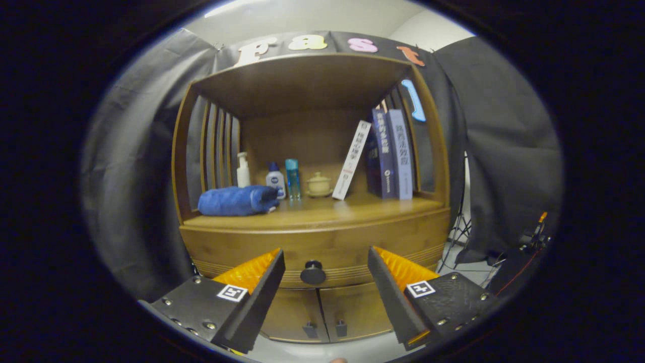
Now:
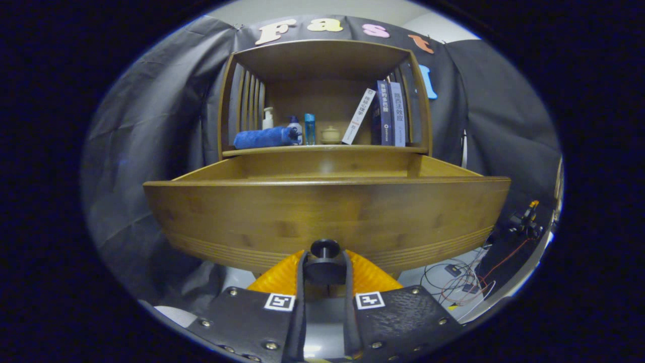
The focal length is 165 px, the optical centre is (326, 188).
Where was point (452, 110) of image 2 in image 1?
[452, 132]
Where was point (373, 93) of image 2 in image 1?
[367, 126]
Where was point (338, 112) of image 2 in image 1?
[327, 152]
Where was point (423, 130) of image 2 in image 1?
[436, 175]
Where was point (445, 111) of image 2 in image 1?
[445, 134]
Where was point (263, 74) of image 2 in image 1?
[235, 108]
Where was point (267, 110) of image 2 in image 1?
[241, 155]
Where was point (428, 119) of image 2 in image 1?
[444, 160]
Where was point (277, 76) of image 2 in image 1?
[253, 109]
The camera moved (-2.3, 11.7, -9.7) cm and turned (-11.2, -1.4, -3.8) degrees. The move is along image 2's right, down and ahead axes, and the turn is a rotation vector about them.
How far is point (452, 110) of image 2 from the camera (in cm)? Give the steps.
Same point in image 1: (452, 132)
Lens distortion: too large to triangulate
Depth: about 67.7 cm
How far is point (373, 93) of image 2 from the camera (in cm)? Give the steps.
Same point in image 1: (367, 126)
Lens distortion: too large to triangulate
Depth: about 46.2 cm
